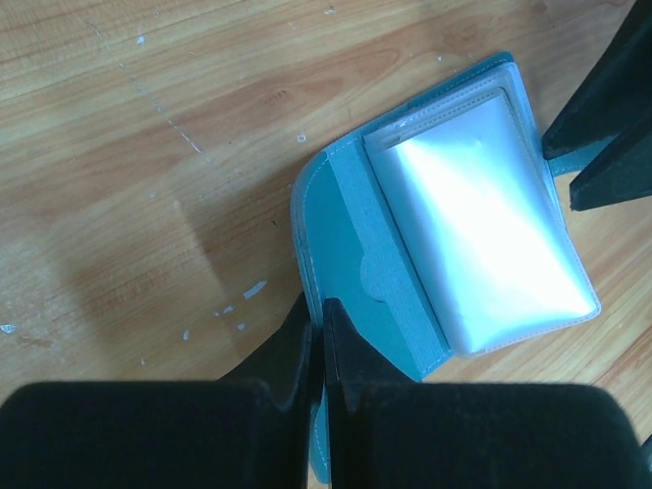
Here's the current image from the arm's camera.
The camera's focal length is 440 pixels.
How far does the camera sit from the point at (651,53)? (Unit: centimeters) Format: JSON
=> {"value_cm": 15.0}
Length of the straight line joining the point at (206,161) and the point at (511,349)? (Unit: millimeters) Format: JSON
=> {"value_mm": 163}
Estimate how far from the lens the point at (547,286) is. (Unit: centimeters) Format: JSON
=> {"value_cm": 16.5}
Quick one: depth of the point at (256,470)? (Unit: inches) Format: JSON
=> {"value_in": 1.4}
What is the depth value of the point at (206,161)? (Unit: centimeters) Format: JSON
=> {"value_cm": 13.8}
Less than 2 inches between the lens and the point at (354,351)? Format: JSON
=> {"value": false}
